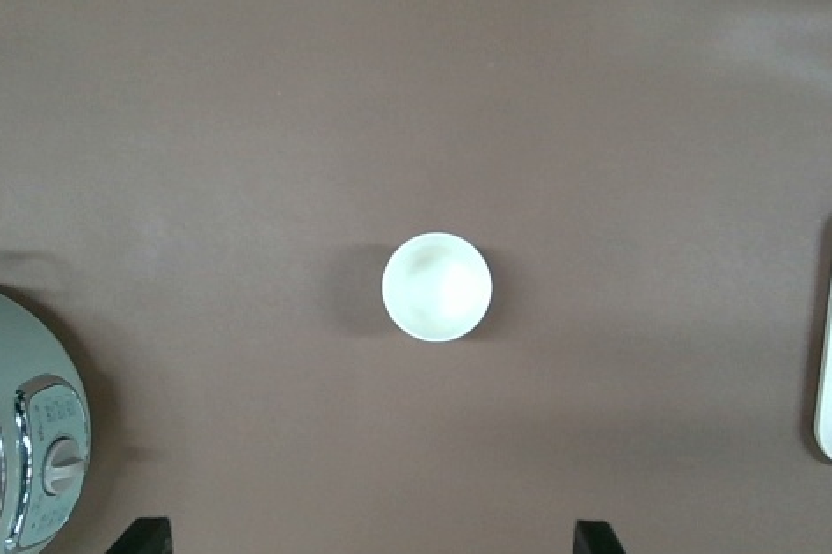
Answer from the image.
Roughly where is the white cup relative to the camera, in centimetres? Use x right, y down, z forward for the axes and give x, y, z.
(1.5, -1.6, 52.6)
